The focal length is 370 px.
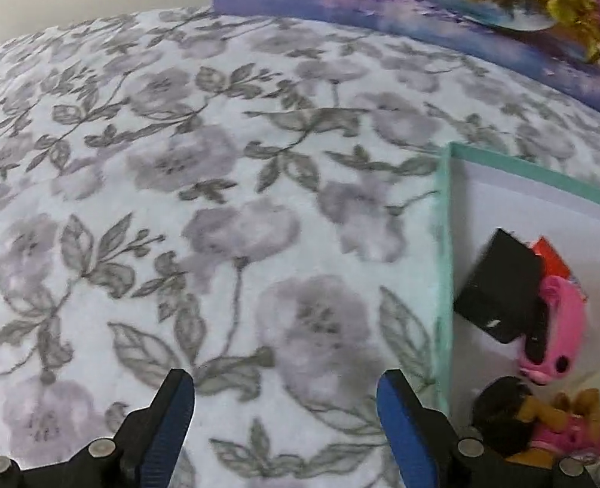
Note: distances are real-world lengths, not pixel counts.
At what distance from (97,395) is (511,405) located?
0.217 metres

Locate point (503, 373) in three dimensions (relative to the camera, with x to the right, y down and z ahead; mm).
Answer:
(117, 70, 176)

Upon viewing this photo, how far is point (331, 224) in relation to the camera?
0.738ft

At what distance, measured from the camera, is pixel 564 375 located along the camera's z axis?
0.135 metres

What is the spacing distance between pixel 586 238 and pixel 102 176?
0.369 metres

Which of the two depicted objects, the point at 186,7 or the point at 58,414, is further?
the point at 186,7

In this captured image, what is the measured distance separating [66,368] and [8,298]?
0.078 m

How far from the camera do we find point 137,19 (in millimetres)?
394

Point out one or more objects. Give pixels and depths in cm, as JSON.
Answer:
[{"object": "tray", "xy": [445, 260], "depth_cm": 18.7}]

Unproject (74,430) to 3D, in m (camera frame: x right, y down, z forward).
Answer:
(-0.125, 0.100, 0.156)

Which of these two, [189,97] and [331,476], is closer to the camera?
[331,476]

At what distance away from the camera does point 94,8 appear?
40.8cm

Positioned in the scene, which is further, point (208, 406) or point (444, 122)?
point (444, 122)

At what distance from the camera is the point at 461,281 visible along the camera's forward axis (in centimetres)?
20.5

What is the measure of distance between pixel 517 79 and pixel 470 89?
0.301ft

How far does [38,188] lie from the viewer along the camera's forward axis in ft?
0.779

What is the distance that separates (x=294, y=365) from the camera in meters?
0.181

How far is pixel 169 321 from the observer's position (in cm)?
19.2
